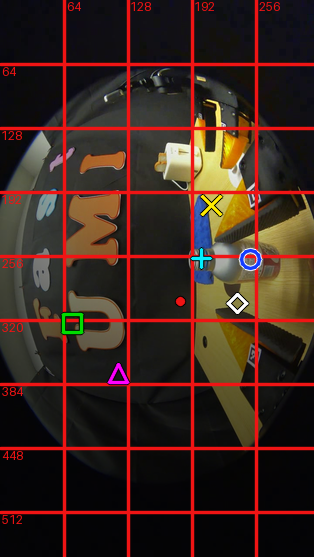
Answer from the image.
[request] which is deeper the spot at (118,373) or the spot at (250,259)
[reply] the spot at (118,373)
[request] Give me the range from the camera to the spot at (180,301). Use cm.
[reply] 59.7 cm
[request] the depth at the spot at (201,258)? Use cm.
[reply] 14.6 cm
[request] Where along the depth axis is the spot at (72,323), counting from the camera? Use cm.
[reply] 51.4 cm
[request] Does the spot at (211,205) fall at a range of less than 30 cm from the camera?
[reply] no
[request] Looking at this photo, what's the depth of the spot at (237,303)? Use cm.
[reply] 31.8 cm
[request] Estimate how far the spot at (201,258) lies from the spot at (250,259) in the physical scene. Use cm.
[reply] 7.2 cm
